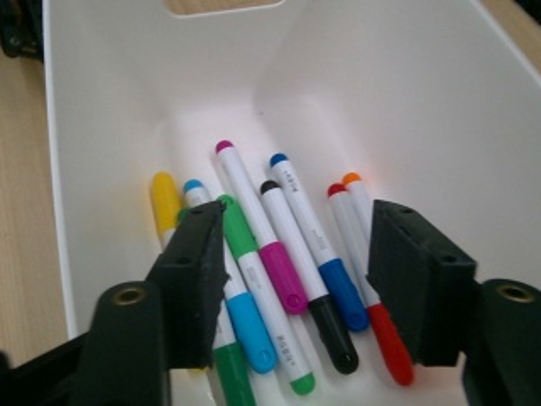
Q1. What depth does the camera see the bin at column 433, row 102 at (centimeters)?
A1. 20.8 cm

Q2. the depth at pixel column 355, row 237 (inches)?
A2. 9.8 in

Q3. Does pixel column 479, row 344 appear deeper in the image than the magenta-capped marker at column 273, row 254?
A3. nope

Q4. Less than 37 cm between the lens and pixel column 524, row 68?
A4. yep

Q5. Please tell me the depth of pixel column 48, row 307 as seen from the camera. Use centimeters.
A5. 23.2 cm

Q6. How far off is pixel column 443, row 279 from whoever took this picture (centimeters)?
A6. 7.1 cm

